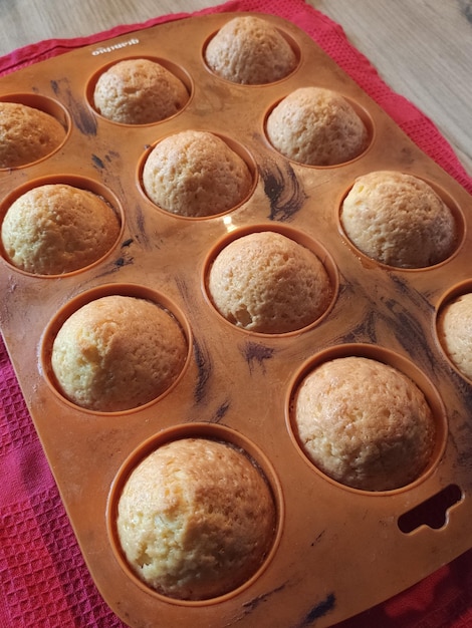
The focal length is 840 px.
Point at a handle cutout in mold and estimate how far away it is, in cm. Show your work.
Position in the image: (431, 511)
Opposite edges: (401, 530), (461, 491)
Apparent size = √((461 − 401)² + (530 − 491)²) = 72 px
True size ≈ 2.9 cm
Depth = focal length × true size / apparent size = 840 × 2.9 / 72 = 33.8 cm
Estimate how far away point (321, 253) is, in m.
0.39
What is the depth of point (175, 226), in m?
0.39
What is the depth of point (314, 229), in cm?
39.5
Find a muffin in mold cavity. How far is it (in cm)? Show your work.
Position in the image: (196, 519)
Opposite edges: (172, 597), (218, 440)
Apparent size = √((218 − 172)² + (597 − 440)²) = 164 px
True size ≈ 6.0 cm
Depth = focal length × true size / apparent size = 840 × 6.0 / 164 = 30.7 cm
